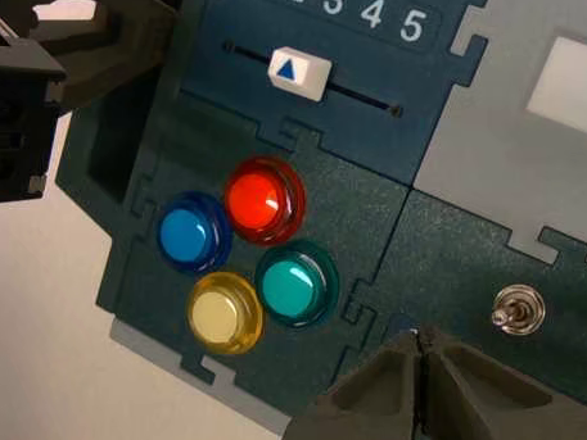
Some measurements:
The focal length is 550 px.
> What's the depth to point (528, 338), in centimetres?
Approximately 17.0 cm.
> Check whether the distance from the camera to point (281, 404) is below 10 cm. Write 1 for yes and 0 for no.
0
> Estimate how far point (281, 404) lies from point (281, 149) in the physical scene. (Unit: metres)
Approximately 0.098 m.
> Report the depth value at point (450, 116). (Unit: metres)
Approximately 0.179 m.
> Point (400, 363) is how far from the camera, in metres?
Approximately 0.106 m.
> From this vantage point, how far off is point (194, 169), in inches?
Approximately 8.8 in.
